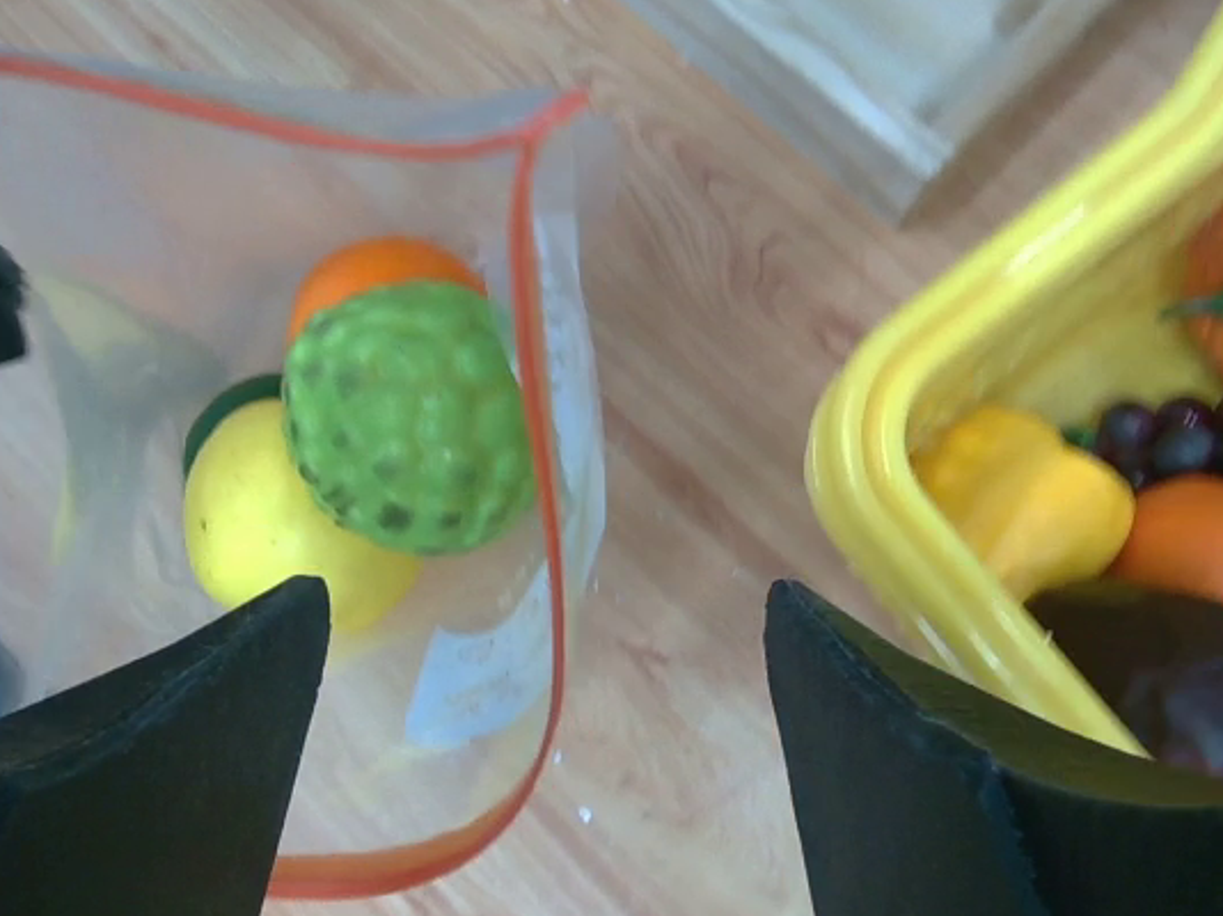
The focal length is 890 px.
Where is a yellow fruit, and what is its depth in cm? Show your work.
Position in the image: (259, 532)
Edge pixels: (201, 449), (362, 631)
Size in pixels = sqrt((362 - 201)^2 + (631 - 449)^2) = 243 px
Actual size: about 7.6 cm
Distance from the camera = focal length * actual size / size in pixels = 890 * 7.6 / 243 = 27.8 cm
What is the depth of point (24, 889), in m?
0.068
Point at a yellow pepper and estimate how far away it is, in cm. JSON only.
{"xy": [1043, 514], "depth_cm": 29.7}
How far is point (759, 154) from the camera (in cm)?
39.4
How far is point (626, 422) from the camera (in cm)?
38.9
